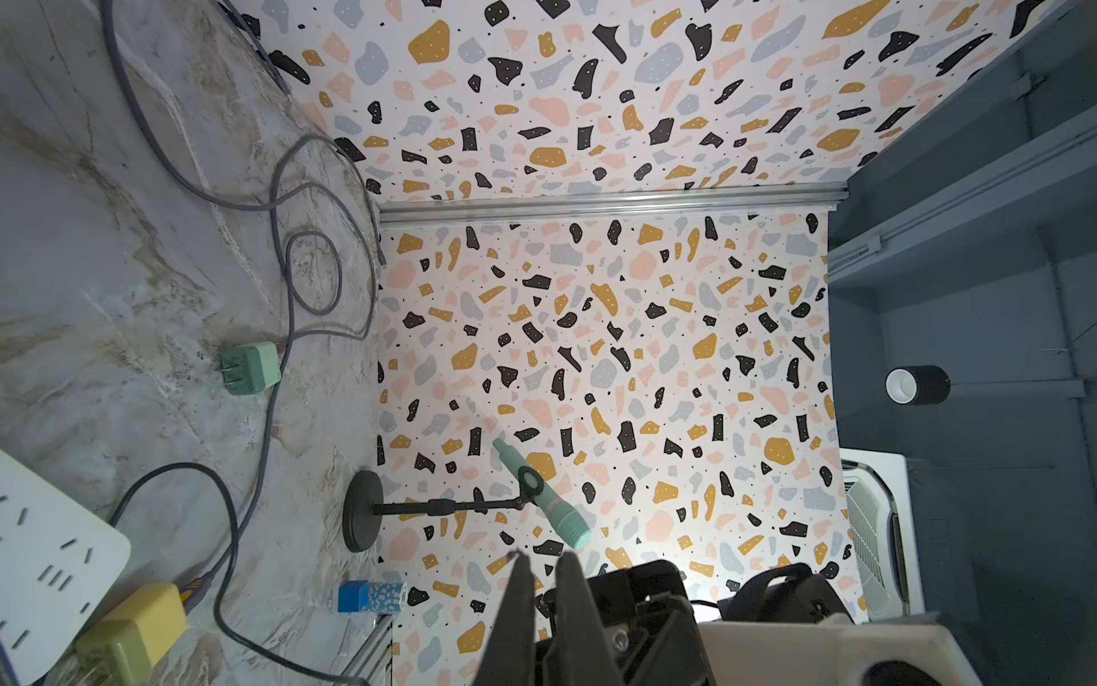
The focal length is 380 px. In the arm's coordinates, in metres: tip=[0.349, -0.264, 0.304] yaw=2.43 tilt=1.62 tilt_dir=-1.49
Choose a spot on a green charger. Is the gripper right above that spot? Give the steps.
Green charger: pixel (249, 367)
Spot straight below the gripper: left of the image
Error right in the image ≈ -0.142 m, after correcting for the viewing angle (in raw pixels, the point is right of the landing spot)
Error up in the image ≈ 0.232 m
Image right, in the arm's axes = (cos(yaw), sin(yaw)) = (cos(2.43), sin(2.43)) = (-0.757, 0.653)
Image up, in the arm's axes = (-sin(yaw), cos(yaw)) = (-0.653, -0.757)
Move = error right · image right + error up · image up = -0.142 · (-0.757, 0.653) + 0.232 · (-0.653, -0.757) = (-0.044, -0.268) m
Target = tip + move = (0.349, -0.264) + (-0.044, -0.268) = (0.305, -0.532) m
Distance to move = √((-0.044)² + (-0.268)²) = 0.272 m
Lined up (within 0.02 m)? 0.272 ≥ 0.02, so no
